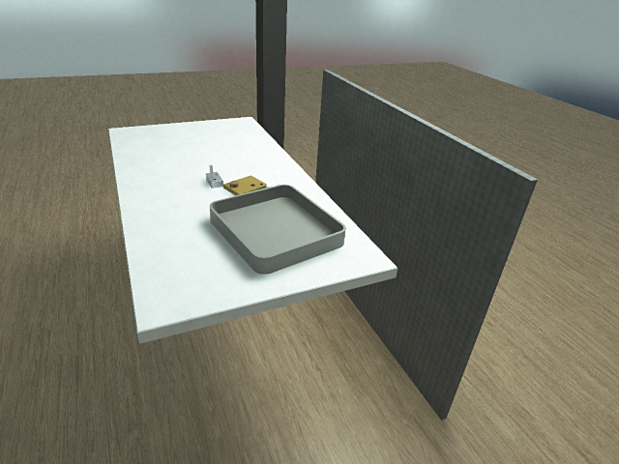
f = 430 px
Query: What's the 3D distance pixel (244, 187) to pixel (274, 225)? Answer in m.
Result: 0.20 meters
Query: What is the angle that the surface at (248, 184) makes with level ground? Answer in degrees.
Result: 1°
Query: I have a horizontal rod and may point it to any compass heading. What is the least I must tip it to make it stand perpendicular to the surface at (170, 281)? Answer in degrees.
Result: 90°
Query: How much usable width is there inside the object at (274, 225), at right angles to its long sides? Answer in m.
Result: 0.22 meters
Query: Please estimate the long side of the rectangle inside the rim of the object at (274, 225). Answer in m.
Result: 0.25 meters
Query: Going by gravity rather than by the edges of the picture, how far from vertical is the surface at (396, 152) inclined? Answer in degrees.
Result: 0°
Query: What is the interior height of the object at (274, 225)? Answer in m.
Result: 0.04 meters
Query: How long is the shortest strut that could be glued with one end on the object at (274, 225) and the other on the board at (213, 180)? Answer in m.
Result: 0.13 meters
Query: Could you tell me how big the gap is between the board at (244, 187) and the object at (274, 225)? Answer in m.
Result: 0.05 meters
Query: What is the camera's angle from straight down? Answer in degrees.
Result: 57°
